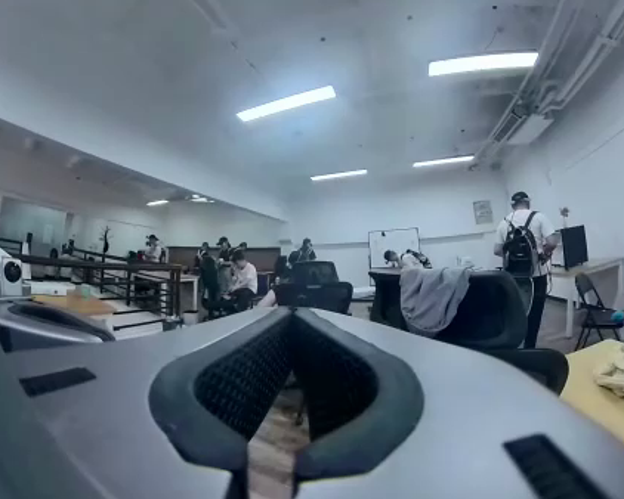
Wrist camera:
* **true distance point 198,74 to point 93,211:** 4.4 meters
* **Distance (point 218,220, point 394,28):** 5.3 meters
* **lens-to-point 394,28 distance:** 1.8 meters
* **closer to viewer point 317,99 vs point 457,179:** point 317,99
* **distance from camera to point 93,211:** 4.0 meters
